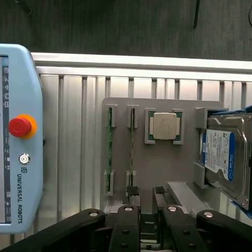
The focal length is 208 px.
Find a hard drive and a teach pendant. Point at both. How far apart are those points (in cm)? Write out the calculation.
Hard drive: at (227, 157), depth ~ 25.4 cm
Teach pendant: at (1, 136), depth ~ 31.5 cm
Offset across the image ~ 32.1 cm
Depth offset = 31.5 - 25.4 = 6.1 cm
Total distance = sqrt(offset across the image**2 + depth offset**2) = sqrt(32.1**2 + 6.1**2) = 32.7 cm
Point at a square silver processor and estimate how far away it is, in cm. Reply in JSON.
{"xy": [164, 126], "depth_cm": 33.9}
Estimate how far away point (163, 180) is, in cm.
35.6
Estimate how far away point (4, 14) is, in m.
1.166
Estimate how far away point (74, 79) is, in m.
0.352
